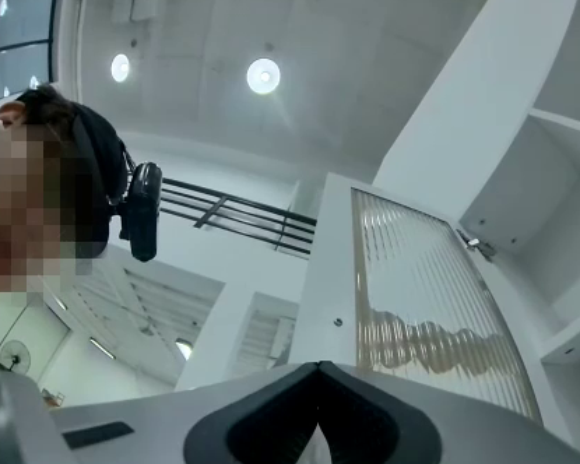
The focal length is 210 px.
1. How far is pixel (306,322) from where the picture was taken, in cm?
Around 14.3 cm.
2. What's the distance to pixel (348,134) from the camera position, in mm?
Depth: 4154 mm.
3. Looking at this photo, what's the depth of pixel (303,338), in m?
0.135 m.
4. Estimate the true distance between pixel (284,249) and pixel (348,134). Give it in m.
~3.268 m
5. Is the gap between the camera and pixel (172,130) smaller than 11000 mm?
Yes
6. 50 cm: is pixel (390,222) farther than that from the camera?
No
